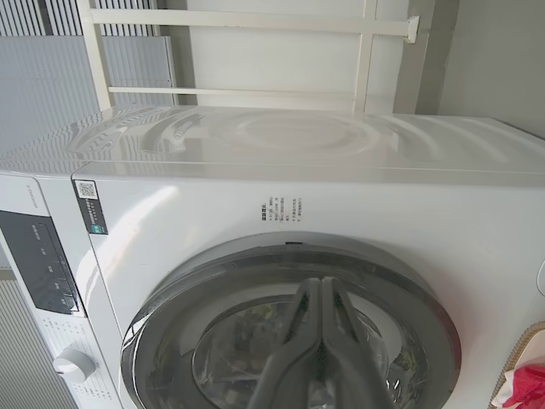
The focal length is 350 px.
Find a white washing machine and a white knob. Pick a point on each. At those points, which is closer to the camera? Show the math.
White washing machine: pixel (171, 211), depth ≈ 37.5 cm
White knob: pixel (72, 364), depth ≈ 48.7 cm
Depths: 37.5 < 48.7
Closer: white washing machine
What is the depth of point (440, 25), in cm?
85.0
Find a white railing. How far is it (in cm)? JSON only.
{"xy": [363, 26], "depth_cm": 91.7}
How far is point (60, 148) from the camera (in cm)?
42.8
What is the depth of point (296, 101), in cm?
105.1
